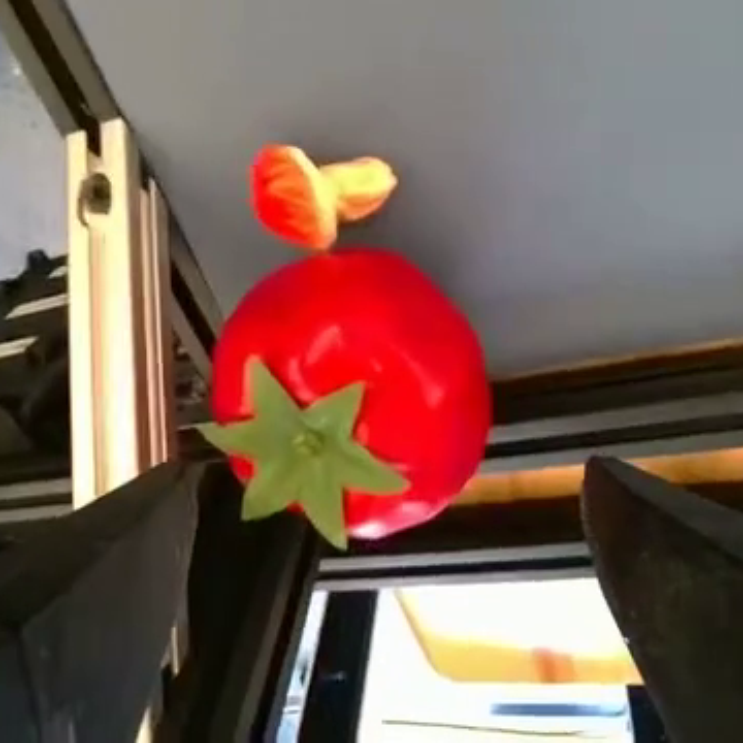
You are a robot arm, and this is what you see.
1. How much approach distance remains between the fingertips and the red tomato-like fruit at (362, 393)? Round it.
0.04 meters
